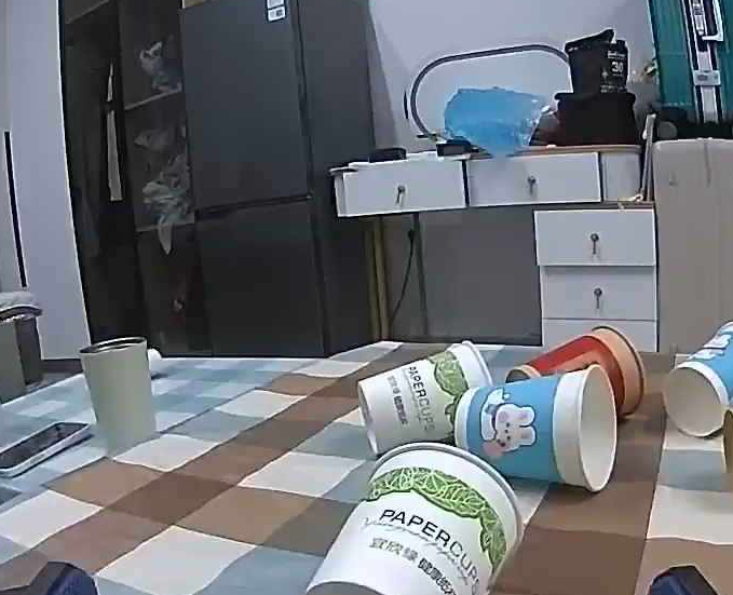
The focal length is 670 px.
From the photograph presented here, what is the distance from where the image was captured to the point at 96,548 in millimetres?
344

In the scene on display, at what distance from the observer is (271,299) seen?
2294mm

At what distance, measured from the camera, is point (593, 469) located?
0.362m

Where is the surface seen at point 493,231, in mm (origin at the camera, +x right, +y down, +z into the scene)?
(454, -241, 2346)

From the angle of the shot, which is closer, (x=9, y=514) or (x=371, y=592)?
(x=371, y=592)

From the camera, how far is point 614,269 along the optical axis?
70.70 inches

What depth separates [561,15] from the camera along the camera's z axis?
2174 millimetres

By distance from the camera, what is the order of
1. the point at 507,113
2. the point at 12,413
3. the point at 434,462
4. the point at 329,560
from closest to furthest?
the point at 329,560 → the point at 434,462 → the point at 12,413 → the point at 507,113

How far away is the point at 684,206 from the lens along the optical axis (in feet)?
5.476

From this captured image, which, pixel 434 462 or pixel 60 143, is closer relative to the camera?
pixel 434 462

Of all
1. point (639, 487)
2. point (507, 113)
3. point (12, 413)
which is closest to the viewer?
point (639, 487)

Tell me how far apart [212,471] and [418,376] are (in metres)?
0.162

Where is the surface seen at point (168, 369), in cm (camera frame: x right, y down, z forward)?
(-37.1, 13.0, 120.2)

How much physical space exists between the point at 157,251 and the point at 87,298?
0.533 meters

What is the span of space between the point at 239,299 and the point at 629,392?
201.8 centimetres

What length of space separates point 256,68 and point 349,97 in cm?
37.7

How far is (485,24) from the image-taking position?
90.76 inches

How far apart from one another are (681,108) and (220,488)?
1743mm

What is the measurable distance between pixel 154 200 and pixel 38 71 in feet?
3.316

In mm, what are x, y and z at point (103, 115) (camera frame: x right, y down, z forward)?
(-1139, -826, 2670)

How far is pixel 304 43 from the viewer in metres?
2.158

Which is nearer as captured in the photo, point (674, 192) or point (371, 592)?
point (371, 592)

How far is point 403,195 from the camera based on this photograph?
6.630ft
